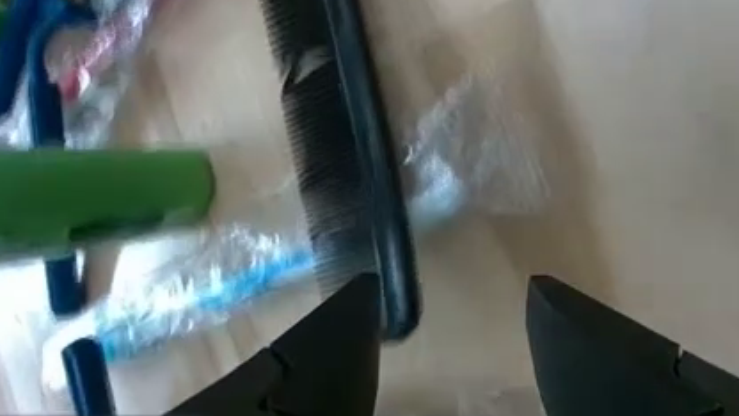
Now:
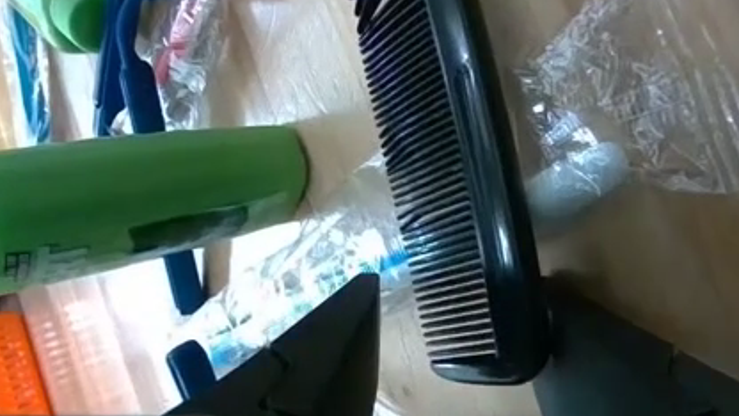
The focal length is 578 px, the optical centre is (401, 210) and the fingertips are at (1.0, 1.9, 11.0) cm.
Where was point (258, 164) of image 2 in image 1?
[178, 180]
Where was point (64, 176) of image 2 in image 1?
[24, 180]
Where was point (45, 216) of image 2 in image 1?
[4, 210]
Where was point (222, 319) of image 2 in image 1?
[121, 316]
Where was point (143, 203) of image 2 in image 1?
[85, 206]
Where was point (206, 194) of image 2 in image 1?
[136, 202]
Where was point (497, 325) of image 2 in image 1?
[386, 301]
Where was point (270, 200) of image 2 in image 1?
[182, 209]
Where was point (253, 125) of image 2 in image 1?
[164, 147]
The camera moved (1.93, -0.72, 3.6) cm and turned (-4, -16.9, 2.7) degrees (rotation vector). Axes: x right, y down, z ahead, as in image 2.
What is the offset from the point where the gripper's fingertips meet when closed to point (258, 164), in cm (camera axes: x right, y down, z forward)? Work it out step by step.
Match in image 1: (178, 180)
Lens distortion: small
Without the rotation = (178, 180) rotated by (4, 16.9, -2.7) degrees = (356, 148)
Disparity in x = 356 - 258 = 98 px
Pixels from centre = 356 - 401 = -45 px
Depth = (focal length * move right - pixels from centre * move ahead) / disparity = (578 * 1.93 - (-45) * 3.6) / 98 = (1115.54 - (-162)) / 98 = 1277.54 / 98 = 13.0 cm
Right of the camera = (x - centre x) * depth / focal length = (258 - 401) * 13.0 / 578 = -3.2 cm
Down from the camera = (y - centre y) * depth / focal length = (164 - 210) * 13.0 / 578 = -1.0 cm
From the fingertips = (right, down, depth) - fingertips = (-3.2, -1.0, 13.0) - (1.0, 1.9, 11.0) = (-4.2, -2.9, 2.0) cm
Would the fingertips close on that exact spot? no
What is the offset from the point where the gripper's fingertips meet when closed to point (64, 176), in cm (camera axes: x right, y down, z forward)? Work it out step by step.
Match in image 1: (24, 180)
Lens distortion: small
Without the rotation = (24, 180) rotated by (4, 16.9, -2.7) degrees = (230, 157)
Disparity in x = 230 - 64 = 166 px
Pixels from centre = 230 - 401 = -171 px
Depth = (focal length * move right - pixels from centre * move ahead) / disparity = (578 * 1.93 - (-171) * 3.6) / 166 = (1115.54 - (-615.6)) / 166 = 1731.14 / 166 = 10.4 cm
Right of the camera = (x - centre x) * depth / focal length = (64 - 401) * 10.4 / 578 = -6.1 cm
Down from the camera = (y - centre y) * depth / focal length = (176 - 210) * 10.4 / 578 = -0.6 cm
From the fingertips = (right, down, depth) - fingertips = (-6.1, -0.6, 10.4) - (1.0, 1.9, 11.0) = (-7.1, -2.5, -0.6) cm
Would the fingertips close on that exact spot? no
